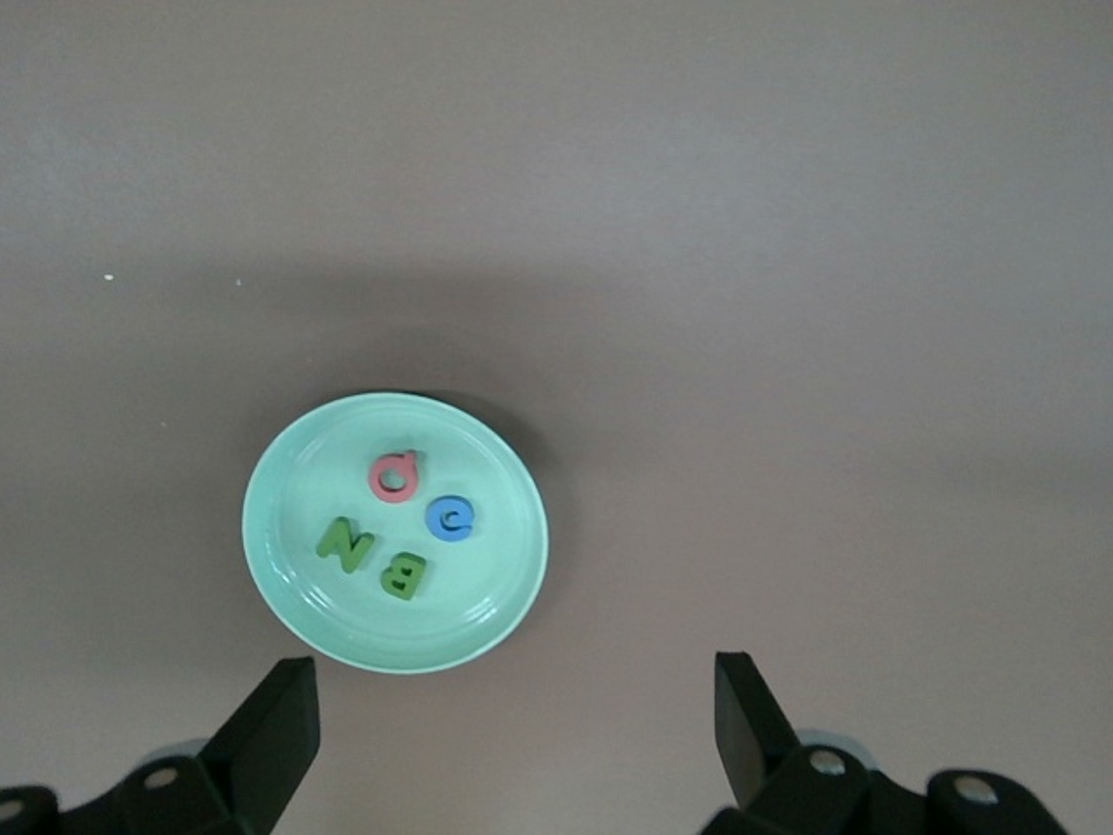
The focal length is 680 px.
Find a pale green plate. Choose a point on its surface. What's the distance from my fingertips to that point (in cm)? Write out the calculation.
Where the fingertips would meet: at (516, 665), depth ≈ 16.4 cm
Pale green plate: at (480, 581), depth ≈ 46.5 cm
Ahead = object depth - fingertip depth = 46.5 - 16.4 = 30.1 cm
Right of the fingertips ≈ -4.4 cm
Down from the fingertips ≈ 5.2 cm
Distance = √(ahead² + right² + down²) = √(30.1² + (-4.4)² + 5.2²) = 30.9 cm
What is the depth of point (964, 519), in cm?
46.0
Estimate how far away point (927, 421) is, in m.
0.442
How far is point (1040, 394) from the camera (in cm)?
43.7
